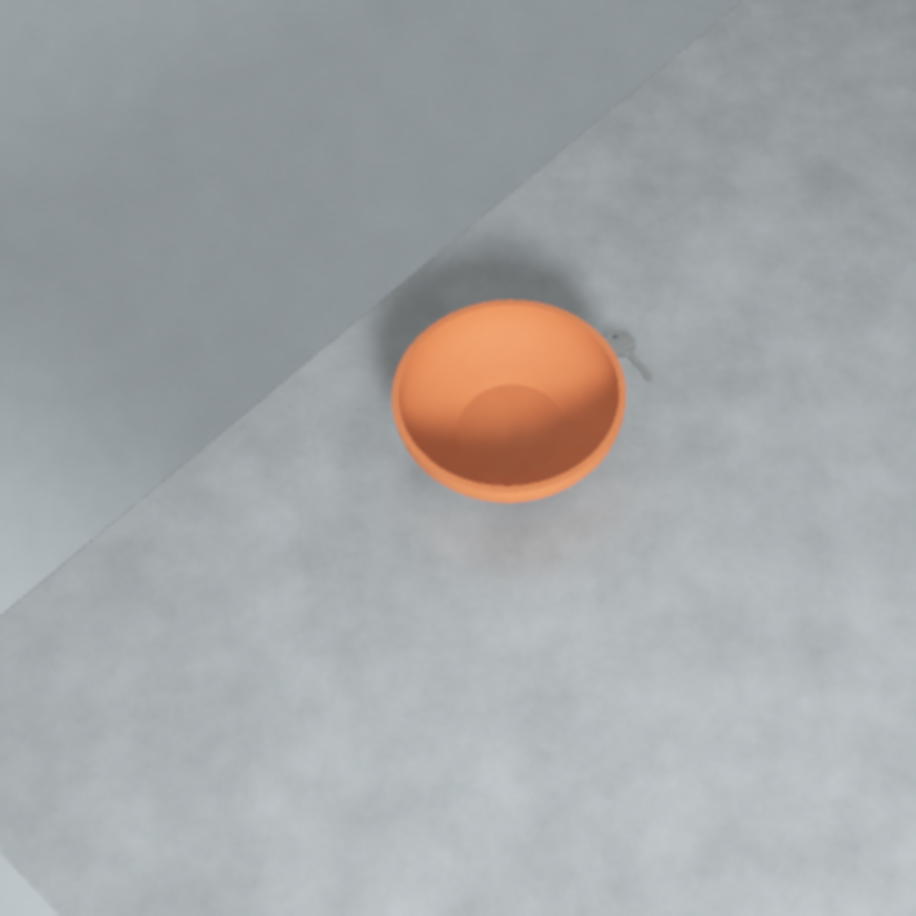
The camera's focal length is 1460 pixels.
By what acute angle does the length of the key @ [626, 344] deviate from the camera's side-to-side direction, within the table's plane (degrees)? 58°
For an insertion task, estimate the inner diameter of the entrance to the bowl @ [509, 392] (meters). 0.157 m
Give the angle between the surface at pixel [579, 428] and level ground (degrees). 30°
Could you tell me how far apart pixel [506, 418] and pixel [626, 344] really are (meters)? 0.115 m
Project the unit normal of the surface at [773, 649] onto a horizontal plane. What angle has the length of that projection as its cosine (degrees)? 90°
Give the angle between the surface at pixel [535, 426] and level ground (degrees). 0°
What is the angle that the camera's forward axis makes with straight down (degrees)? 33°
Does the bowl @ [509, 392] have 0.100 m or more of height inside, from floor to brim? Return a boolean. false
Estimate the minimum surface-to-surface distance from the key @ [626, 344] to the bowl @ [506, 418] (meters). 0.037 m
